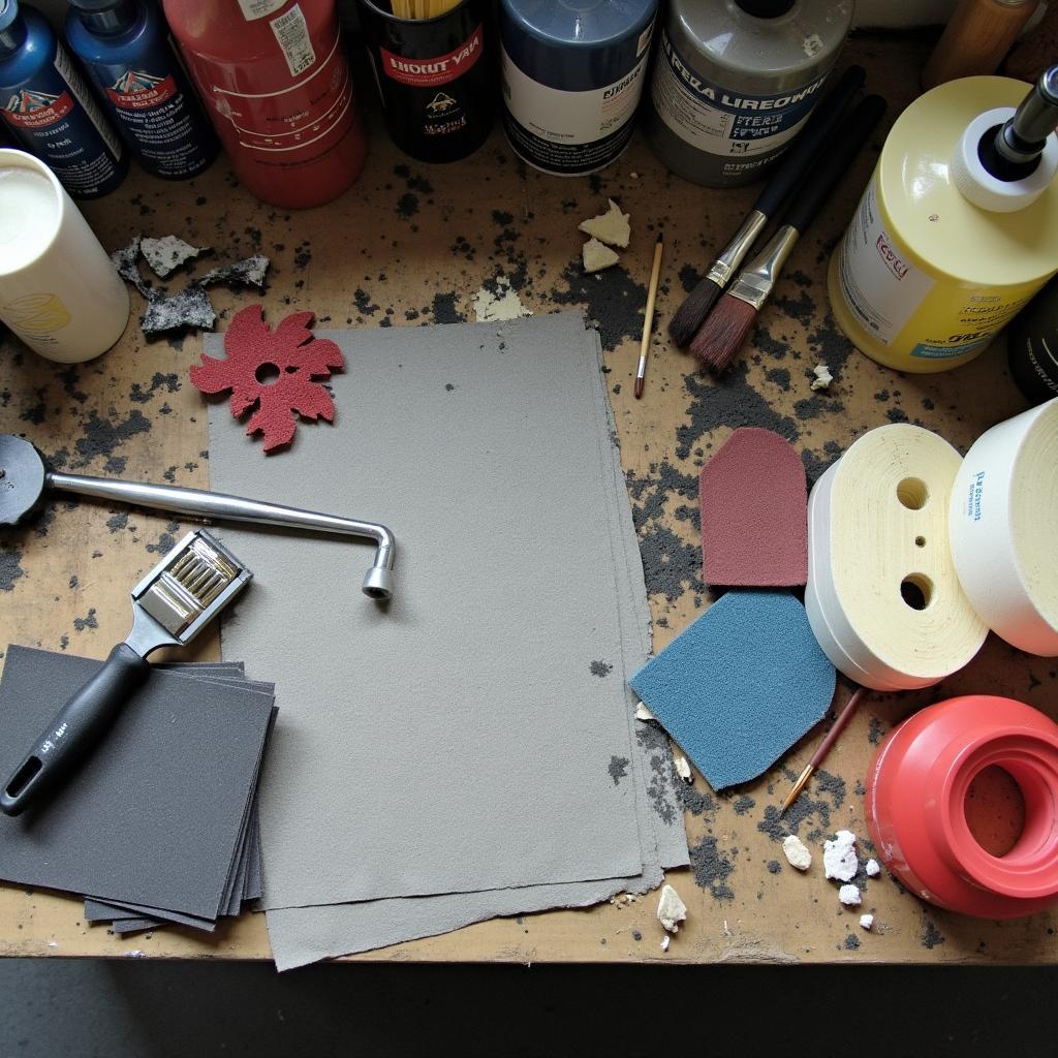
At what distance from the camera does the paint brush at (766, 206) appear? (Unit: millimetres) 654
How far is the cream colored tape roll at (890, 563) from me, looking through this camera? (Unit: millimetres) 599
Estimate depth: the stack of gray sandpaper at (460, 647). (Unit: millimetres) 617
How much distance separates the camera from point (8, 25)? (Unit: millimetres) 588
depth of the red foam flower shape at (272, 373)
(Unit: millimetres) 655
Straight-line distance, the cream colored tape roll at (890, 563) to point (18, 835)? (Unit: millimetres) 377
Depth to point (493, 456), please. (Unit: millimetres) 641
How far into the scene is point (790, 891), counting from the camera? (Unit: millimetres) 599
